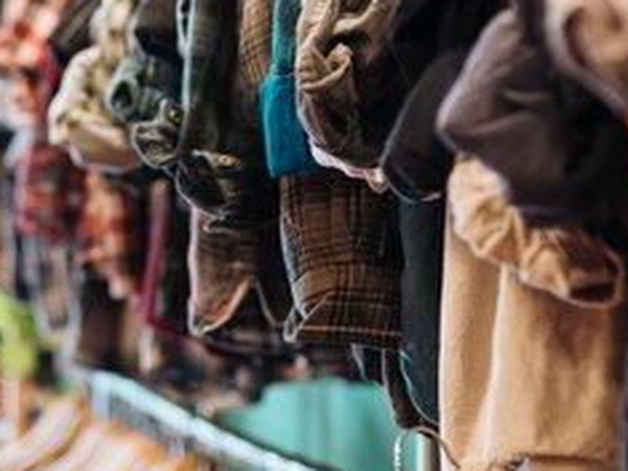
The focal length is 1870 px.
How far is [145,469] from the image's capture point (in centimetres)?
334

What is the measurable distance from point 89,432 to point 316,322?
220cm

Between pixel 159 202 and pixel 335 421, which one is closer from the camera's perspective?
pixel 159 202

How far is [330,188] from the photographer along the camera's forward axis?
165 centimetres

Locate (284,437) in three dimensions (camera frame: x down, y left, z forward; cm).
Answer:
(44, 6, 405)

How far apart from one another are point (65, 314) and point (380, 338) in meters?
2.06

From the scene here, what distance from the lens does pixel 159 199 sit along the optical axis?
7.76ft

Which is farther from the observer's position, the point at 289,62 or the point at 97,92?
the point at 97,92

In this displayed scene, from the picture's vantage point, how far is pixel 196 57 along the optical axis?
1.74m

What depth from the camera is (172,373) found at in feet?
10.6

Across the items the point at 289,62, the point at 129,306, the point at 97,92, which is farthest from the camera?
the point at 129,306

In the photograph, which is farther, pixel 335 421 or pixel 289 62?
pixel 335 421

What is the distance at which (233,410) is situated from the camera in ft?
14.4

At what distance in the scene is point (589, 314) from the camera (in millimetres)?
1217

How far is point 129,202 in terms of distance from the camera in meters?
2.71

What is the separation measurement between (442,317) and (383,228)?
10.9 inches

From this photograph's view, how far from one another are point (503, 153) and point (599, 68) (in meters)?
0.12

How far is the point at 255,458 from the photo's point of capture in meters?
2.69

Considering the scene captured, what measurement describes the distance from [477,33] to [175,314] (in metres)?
1.16

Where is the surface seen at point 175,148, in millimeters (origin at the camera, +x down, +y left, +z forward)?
(-84, 134, 1804)

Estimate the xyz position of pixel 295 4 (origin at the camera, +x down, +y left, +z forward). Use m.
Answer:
(-0.19, 0.02, 1.55)

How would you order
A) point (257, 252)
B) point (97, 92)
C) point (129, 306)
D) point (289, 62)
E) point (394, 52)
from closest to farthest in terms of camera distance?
point (394, 52), point (289, 62), point (257, 252), point (97, 92), point (129, 306)

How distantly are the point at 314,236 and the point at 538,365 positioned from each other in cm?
45
